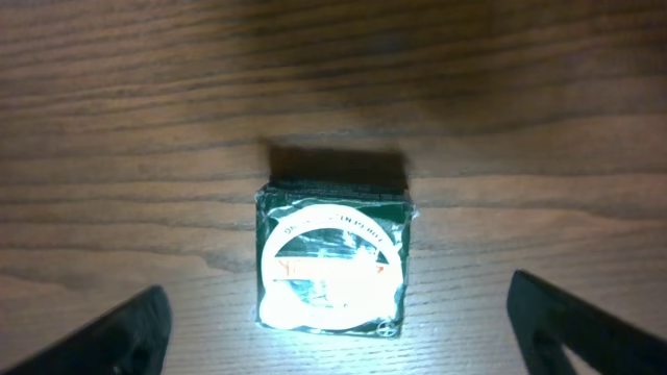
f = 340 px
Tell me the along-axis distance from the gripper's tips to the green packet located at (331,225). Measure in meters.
0.04
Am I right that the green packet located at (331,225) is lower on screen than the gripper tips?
no
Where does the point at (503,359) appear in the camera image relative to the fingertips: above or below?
below
